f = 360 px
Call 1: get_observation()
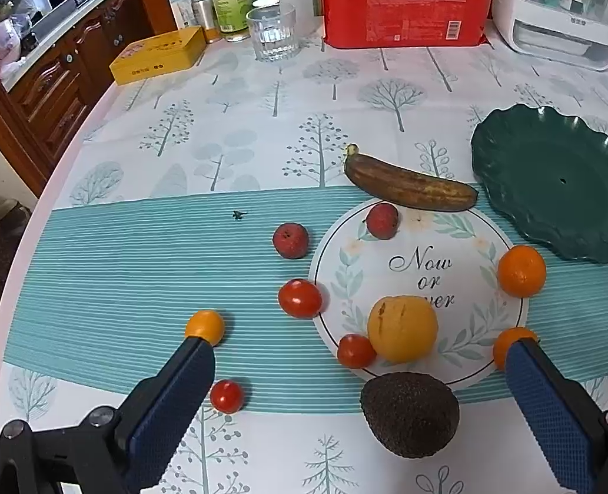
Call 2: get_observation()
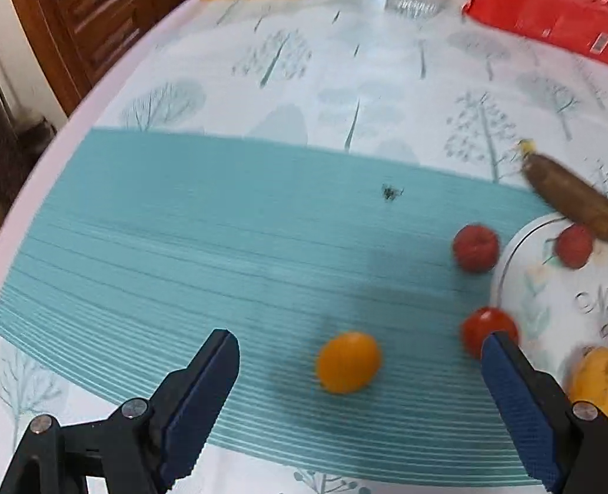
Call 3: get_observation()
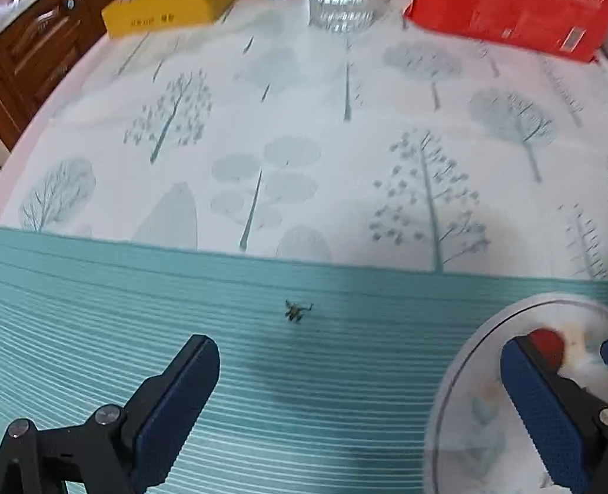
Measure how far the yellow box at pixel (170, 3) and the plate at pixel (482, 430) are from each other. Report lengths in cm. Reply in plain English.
Taking depth into account, the yellow box at pixel (170, 3) and the plate at pixel (482, 430) are 54.6 centimetres apart.
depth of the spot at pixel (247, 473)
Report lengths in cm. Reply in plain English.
The depth at the spot at pixel (247, 473) is 17.0 centimetres.
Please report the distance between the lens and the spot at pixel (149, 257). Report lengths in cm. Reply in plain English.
In this image, the depth of the spot at pixel (149, 257) is roughly 23.7 centimetres.
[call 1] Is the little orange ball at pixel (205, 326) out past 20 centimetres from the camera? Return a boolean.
true
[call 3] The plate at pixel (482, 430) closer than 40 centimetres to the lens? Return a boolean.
true
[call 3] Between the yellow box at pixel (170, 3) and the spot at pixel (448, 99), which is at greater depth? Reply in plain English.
As for the yellow box at pixel (170, 3) and the spot at pixel (448, 99), the farther away is the yellow box at pixel (170, 3).
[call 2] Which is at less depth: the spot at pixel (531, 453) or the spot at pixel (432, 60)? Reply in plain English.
Looking at the spot at pixel (531, 453) and the spot at pixel (432, 60), what sits nearer the lens is the spot at pixel (531, 453).
